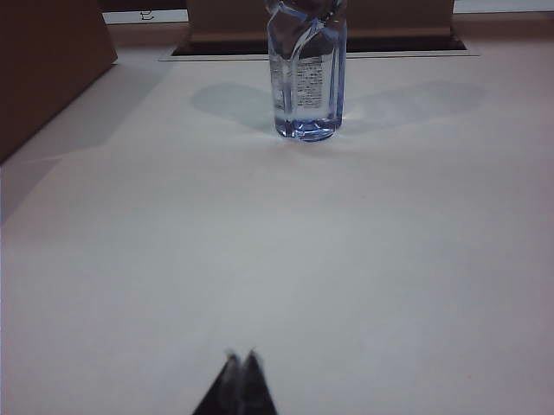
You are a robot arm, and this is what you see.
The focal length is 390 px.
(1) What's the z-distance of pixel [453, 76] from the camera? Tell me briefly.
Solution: Its depth is about 0.428 m.
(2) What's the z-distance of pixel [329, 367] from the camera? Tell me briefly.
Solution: Its depth is about 0.195 m.
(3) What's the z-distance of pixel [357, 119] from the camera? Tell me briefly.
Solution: Its depth is about 0.373 m.
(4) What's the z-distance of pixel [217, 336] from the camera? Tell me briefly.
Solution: Its depth is about 0.211 m.
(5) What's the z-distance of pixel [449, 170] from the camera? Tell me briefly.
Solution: Its depth is about 0.306 m.
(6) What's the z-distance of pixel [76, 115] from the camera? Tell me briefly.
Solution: Its depth is about 0.413 m.
